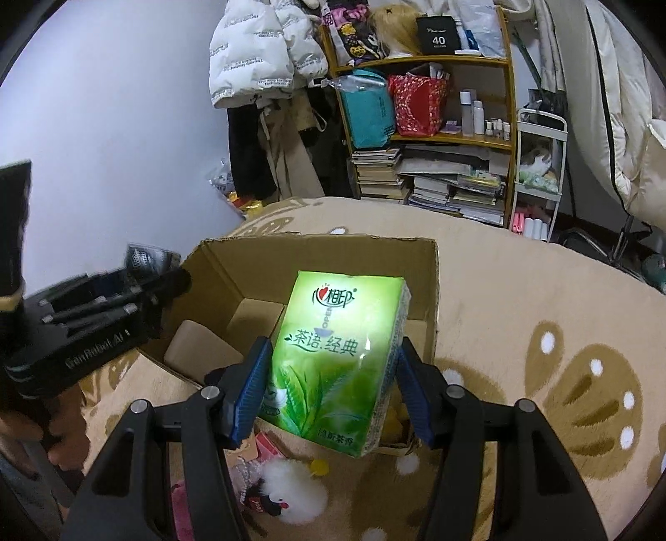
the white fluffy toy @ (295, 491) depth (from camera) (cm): 13.5
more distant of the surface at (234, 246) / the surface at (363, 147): surface at (363, 147)
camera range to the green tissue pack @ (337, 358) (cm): 9.4
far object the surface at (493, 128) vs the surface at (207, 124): surface at (207, 124)
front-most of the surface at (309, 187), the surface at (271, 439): surface at (271, 439)
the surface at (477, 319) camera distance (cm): 24.9
